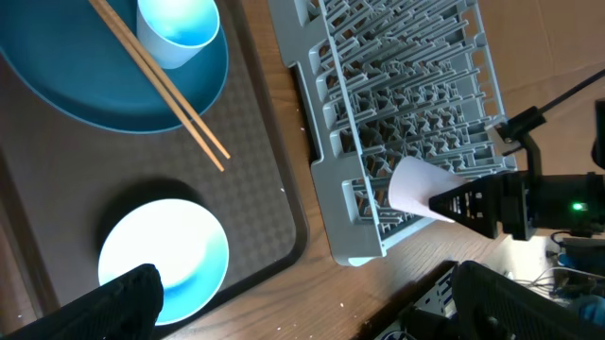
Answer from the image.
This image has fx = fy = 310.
**Say the light blue cup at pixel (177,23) is blown leftward. Does it drift toward the middle or the edge of the image?**
the edge

**Does a rightward nudge carry the light blue cup away from the centre or toward the centre of the image?**
toward the centre

